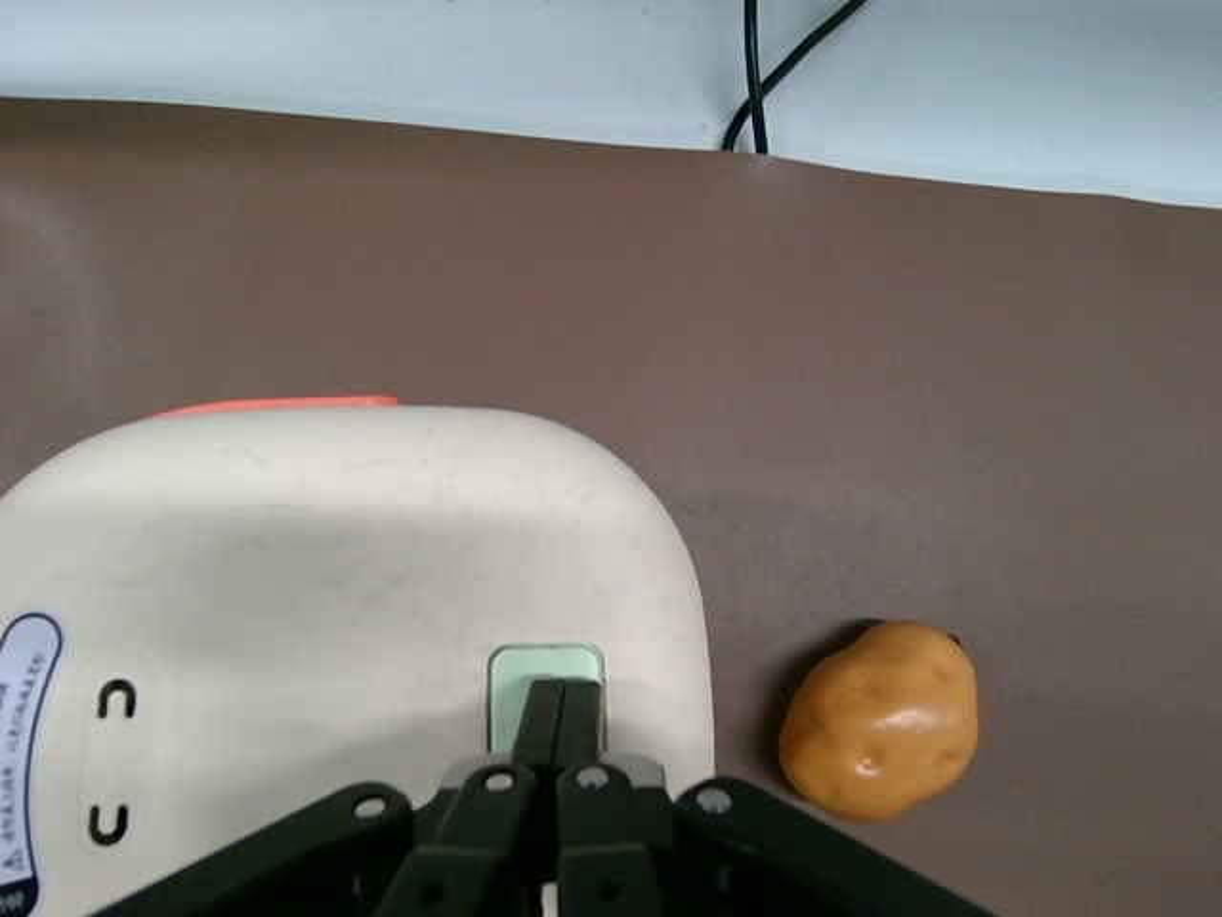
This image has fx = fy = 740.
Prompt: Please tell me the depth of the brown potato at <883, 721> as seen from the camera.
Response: 295 millimeters

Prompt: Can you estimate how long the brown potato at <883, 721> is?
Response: 93 millimeters

